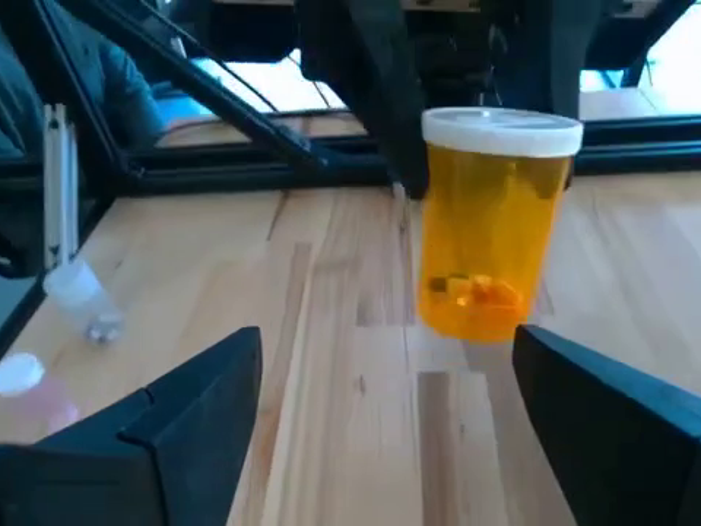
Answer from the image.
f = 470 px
On which side of the bottle at pixel column 72, row 285, left or right as the camera sees it, should a brace go so it doesn't tip when the gripper pulls it sideways?
right
To move the bottle at pixel column 72, row 285 onto the spot of the white cap at pixel column 481, row 130 by the shortest path, which way does it go in the image, right or left?
right
If this photo were converted to a disparity image with closer points shown lighter, which would be lighter, the white cap at pixel column 481, row 130 or the bottle at pixel column 72, row 285?
the white cap
Reading the photo left to right like a line of English text, do you come to the white cap at pixel column 481, row 130 after or before the photo's centre?
after
